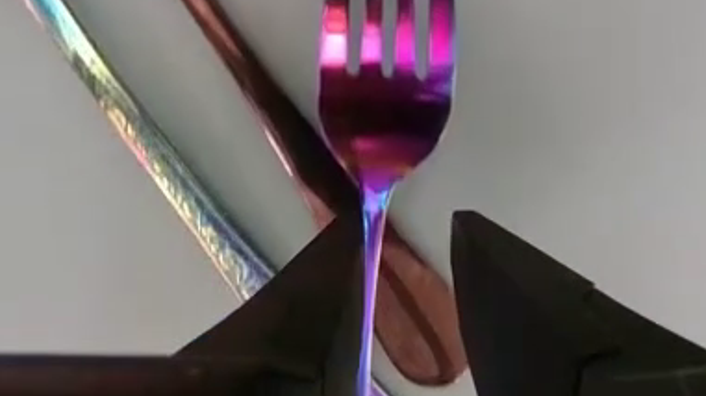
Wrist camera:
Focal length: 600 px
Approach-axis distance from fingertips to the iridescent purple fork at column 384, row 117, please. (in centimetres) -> Approximately 1.0 centimetres.
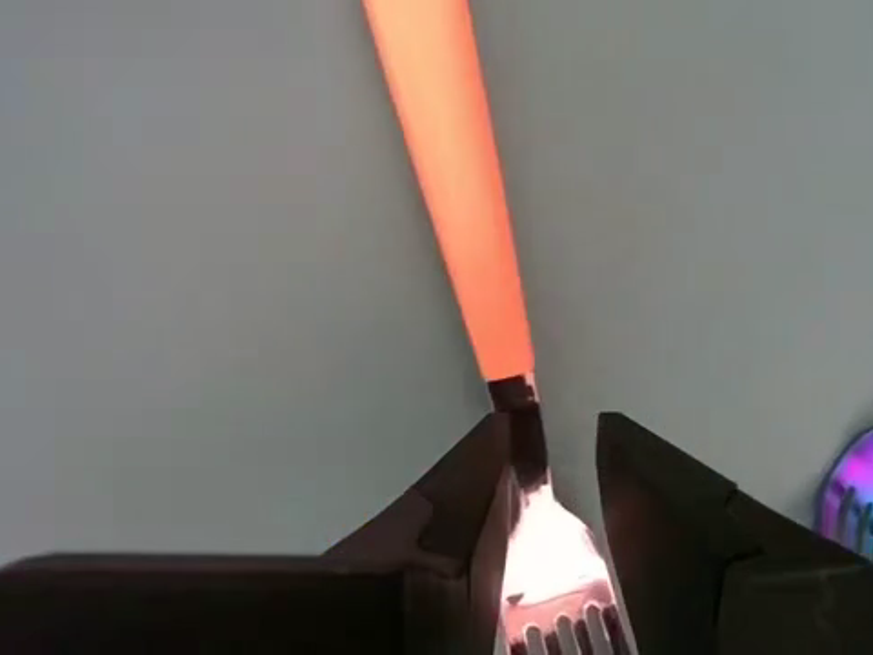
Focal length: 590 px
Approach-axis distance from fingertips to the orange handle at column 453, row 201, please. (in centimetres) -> Approximately 1.0 centimetres.
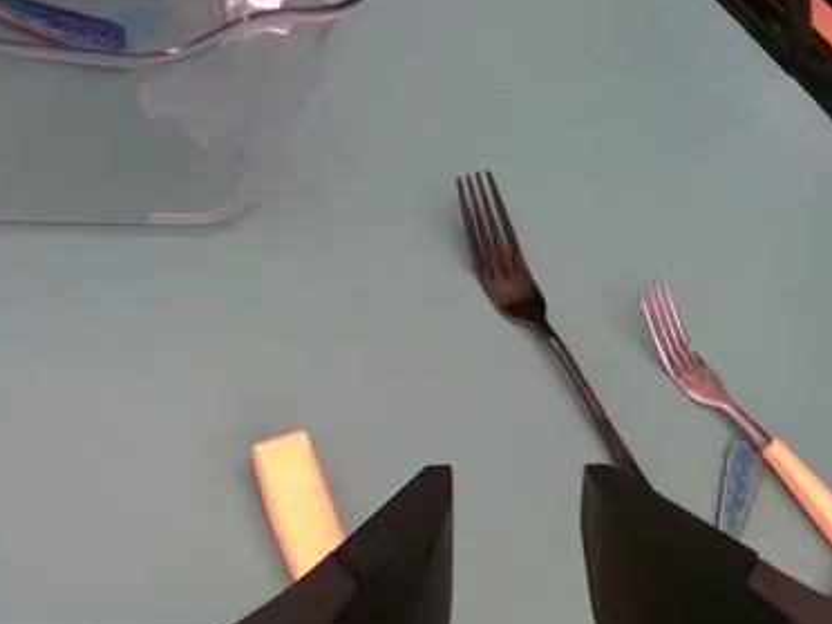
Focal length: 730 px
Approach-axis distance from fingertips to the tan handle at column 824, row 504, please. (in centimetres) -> Approximately 18.8 centimetres.
